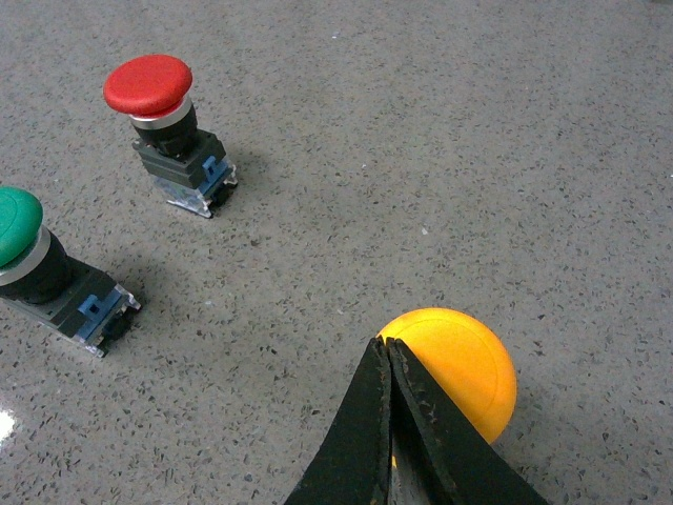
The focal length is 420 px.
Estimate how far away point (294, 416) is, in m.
0.18
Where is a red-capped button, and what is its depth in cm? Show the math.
Location: (148, 86)
Edge pixels: (104, 85), (189, 85)
Apparent span = 189 - 104 = 85 px
Actual span ≈ 3.6 cm
Distance from the camera = focal length * actual span / apparent span = 420 * 3.6 / 85 = 17.8 cm
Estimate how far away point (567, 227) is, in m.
0.22
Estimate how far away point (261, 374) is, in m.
0.19
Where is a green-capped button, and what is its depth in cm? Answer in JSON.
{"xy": [19, 207], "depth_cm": 14.4}
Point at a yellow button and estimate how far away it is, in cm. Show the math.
Location: (461, 352)
Edge pixels: (413, 311), (513, 409)
Apparent span = sqrt((513 - 413)^2 + (409 - 311)^2) = 140 px
Actual span ≈ 3.5 cm
Distance from the camera = focal length * actual span / apparent span = 420 * 3.5 / 140 = 10.5 cm
